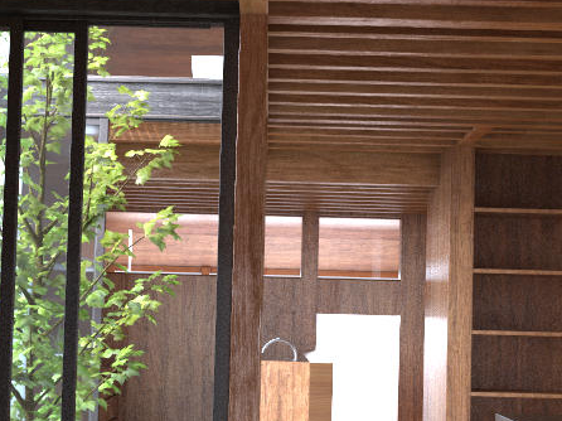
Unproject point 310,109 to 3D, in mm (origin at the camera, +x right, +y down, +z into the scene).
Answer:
(156, -537, 5966)

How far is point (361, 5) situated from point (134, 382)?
587 centimetres

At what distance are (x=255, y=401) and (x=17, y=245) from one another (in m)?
1.04

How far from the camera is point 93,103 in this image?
6149 mm

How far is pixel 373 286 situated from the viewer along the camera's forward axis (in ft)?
30.8

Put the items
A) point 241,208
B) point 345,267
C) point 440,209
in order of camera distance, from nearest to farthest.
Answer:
point 241,208
point 440,209
point 345,267

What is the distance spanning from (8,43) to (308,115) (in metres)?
2.37

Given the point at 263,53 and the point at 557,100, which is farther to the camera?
the point at 557,100

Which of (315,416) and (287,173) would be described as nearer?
(315,416)

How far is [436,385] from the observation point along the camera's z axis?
722 cm

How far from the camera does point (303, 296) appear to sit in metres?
9.38

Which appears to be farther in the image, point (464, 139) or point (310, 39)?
point (464, 139)

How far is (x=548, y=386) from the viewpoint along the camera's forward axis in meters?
7.23

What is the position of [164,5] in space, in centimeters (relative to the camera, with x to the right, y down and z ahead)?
(-42, -74, 406)

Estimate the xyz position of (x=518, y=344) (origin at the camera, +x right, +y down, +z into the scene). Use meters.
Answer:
(1.54, 0.87, 7.25)

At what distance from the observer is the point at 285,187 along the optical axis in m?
7.90

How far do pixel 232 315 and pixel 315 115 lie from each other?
2274 mm

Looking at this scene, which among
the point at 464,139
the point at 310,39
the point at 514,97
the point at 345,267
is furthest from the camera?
the point at 345,267

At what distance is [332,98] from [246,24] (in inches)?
66.0

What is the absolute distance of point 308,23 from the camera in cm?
415

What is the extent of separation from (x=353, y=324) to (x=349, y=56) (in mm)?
6980

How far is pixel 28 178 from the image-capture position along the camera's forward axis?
4.08 meters

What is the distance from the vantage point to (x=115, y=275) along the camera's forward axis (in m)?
9.38
